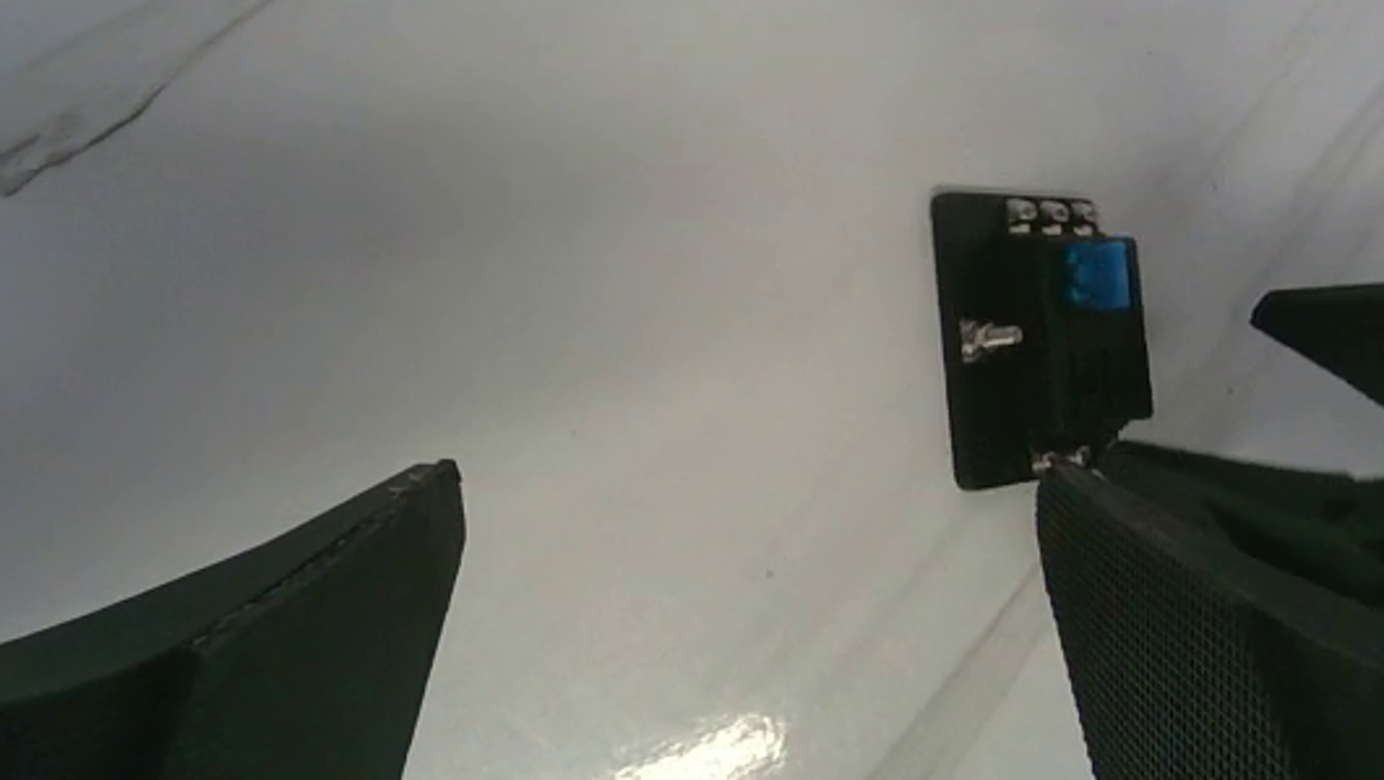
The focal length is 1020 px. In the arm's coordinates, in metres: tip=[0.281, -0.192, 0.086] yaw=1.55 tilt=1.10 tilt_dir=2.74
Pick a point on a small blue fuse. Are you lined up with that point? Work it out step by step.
Small blue fuse: at (1098, 262)
Where the gripper would land if lowered vertically: (497, 467)
Offset right in the picture: about 0.167 m
Offset up in the picture: about 0.056 m
Picture right, in the arm's axes = (cos(yaw), sin(yaw)) = (cos(1.55), sin(1.55)) = (0.021, 1.000)
Picture up, in the arm's axes = (-sin(yaw), cos(yaw)) = (-1.000, 0.021)
Move = offset right * picture right + offset up * picture up = 0.167 * (0.021, 1.000) + 0.056 * (-1.000, 0.021) = (-0.052, 0.168) m
New position = tip + move = (0.281, -0.192) + (-0.052, 0.168) = (0.229, -0.024) m
Distance to move = sqrt((-0.052)^2 + 0.168^2) = 0.176 m
Lined up (within 0.02 m)? 0.176 >= 0.02, so no
